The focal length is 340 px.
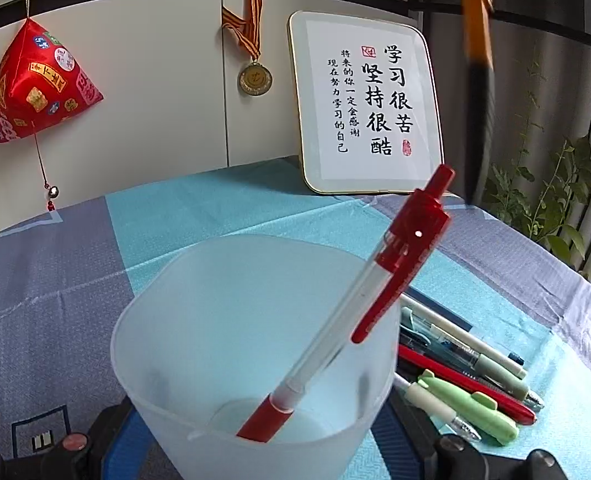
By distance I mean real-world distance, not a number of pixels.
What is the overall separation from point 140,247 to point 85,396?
0.508ft

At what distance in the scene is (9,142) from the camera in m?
0.409

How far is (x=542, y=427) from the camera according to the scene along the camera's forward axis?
13.4 centimetres

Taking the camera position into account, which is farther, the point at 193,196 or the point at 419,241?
the point at 193,196

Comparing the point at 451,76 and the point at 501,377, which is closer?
the point at 501,377

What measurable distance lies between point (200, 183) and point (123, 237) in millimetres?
139

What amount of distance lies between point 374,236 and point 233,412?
8.33 inches

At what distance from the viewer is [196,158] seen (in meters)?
0.625

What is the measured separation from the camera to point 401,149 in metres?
0.394

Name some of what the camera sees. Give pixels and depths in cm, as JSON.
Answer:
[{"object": "translucent cup", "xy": [256, 368], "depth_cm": 13.8}, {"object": "bench", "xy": [57, 313], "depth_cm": 19.7}, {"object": "red pen", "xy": [354, 307], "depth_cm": 8.5}]

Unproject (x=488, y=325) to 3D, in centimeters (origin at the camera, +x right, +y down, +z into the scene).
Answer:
(14.1, 5.7, 21.1)

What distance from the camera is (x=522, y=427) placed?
0.137m

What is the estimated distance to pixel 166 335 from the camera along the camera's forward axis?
0.340 ft

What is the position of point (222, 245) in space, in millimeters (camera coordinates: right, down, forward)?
(-24, 2, 111)

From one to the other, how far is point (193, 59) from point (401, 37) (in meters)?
0.358

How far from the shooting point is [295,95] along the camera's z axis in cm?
36.4

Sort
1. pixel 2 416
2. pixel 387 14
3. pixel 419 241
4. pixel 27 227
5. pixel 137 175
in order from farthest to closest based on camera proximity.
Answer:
pixel 387 14
pixel 137 175
pixel 27 227
pixel 2 416
pixel 419 241

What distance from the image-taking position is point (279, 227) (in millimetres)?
312
